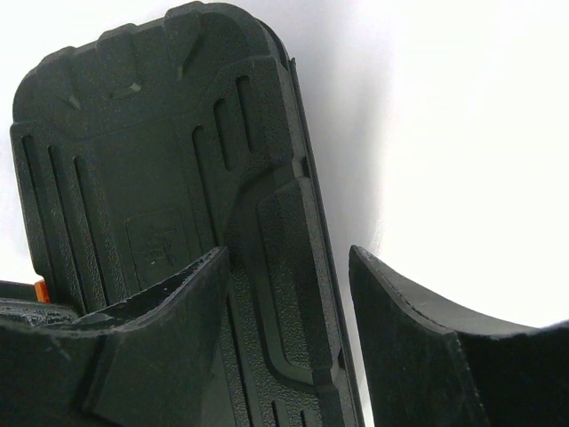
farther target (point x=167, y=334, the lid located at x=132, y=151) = the lid located at x=132, y=151
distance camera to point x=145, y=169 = 15.7cm
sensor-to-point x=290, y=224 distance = 13.7cm
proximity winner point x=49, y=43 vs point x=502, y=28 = point x=502, y=28
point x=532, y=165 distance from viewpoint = 17.5cm
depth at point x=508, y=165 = 17.7cm
